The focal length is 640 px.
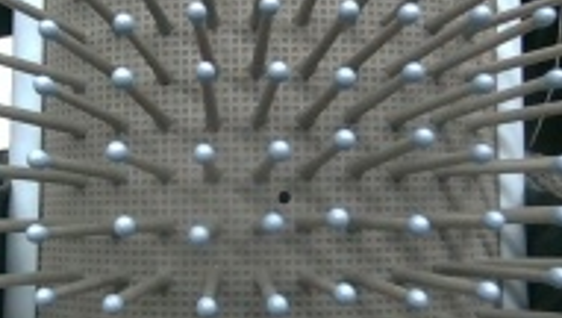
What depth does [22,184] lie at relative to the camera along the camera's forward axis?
8.1 cm

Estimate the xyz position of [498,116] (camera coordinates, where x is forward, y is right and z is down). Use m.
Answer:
(0.091, 0.029, -0.006)

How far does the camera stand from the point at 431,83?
0.092m

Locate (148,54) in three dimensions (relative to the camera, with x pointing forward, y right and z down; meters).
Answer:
(0.082, -0.017, -0.014)

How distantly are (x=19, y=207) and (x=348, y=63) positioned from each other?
4.8 cm

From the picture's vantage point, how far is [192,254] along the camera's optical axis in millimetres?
85

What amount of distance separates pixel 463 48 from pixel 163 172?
0.143 ft

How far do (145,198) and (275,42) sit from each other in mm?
28

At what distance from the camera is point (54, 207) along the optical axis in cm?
8.2

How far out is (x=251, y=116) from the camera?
0.087m

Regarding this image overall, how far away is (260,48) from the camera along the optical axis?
0.270ft

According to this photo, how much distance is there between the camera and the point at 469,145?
0.094 meters

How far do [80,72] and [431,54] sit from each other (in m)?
0.049

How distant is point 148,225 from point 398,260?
3.4cm

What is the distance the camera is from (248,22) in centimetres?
8.9

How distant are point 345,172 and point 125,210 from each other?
0.030 meters

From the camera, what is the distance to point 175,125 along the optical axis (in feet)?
0.285

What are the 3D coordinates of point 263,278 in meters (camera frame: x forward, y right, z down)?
(0.084, -0.003, 0.016)
